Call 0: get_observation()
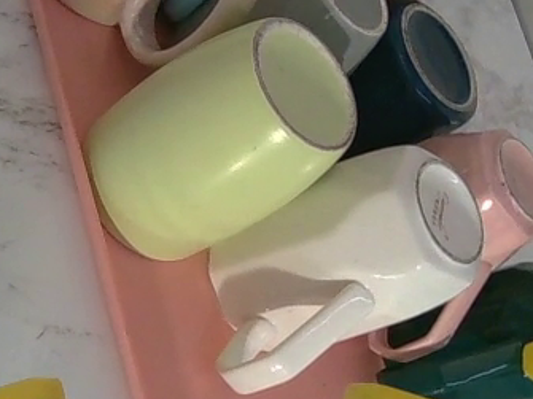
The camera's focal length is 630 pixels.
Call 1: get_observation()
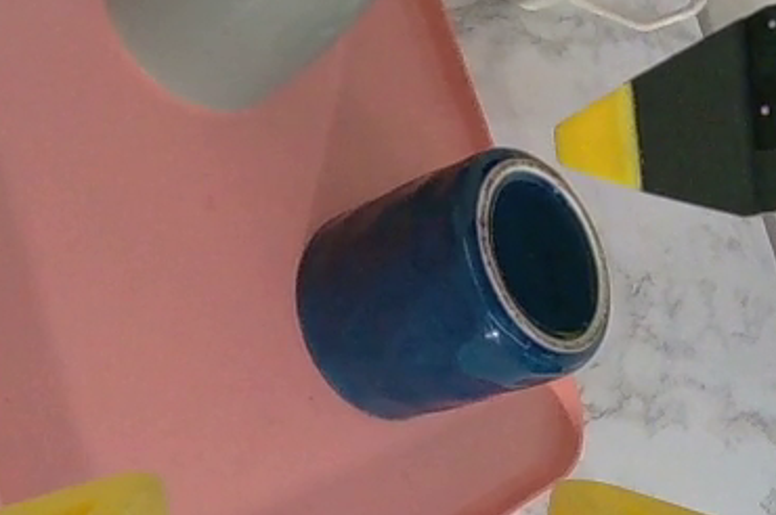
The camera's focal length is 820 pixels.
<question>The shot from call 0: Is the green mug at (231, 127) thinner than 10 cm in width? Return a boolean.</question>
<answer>True</answer>
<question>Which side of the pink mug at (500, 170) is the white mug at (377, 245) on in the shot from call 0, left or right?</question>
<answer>left</answer>
